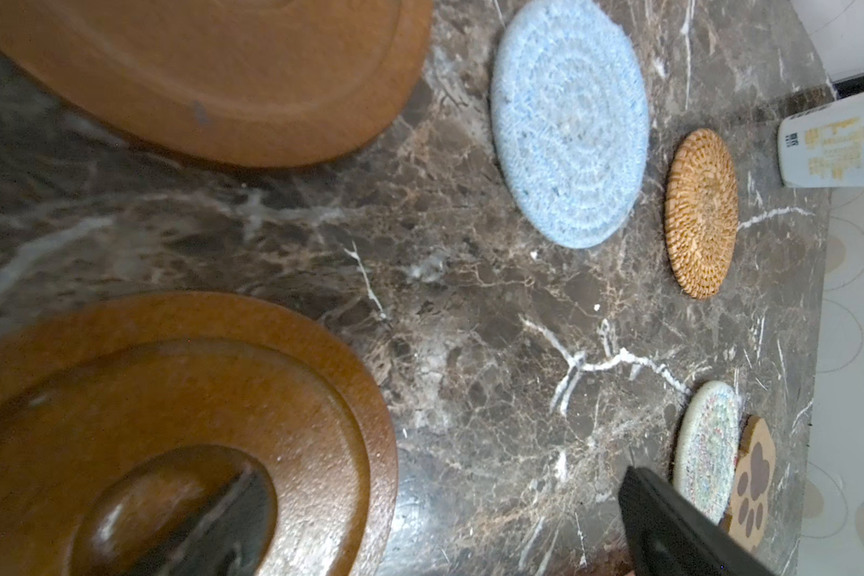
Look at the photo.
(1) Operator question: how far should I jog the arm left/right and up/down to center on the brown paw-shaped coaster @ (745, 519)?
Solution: Right 0.275 meters / down 0.236 meters
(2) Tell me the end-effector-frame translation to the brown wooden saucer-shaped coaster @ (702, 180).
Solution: Right 0.174 meters / up 0.038 meters / forward 0.182 meters
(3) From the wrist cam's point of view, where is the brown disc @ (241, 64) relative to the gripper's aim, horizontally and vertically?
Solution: Left 0.048 meters / up 0.093 meters
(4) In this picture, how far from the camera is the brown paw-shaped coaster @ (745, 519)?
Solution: ~0.326 meters
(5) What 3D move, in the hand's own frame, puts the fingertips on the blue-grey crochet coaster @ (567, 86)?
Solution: Right 0.054 meters / up 0.090 meters / forward 0.114 meters
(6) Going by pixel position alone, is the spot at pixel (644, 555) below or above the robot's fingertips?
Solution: Below
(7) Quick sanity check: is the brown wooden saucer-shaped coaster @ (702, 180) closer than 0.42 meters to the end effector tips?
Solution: Yes
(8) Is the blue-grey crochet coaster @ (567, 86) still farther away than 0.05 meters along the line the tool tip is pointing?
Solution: Yes
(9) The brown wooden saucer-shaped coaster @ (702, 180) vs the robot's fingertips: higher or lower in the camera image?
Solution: Higher
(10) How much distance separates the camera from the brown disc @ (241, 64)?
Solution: ~0.086 meters
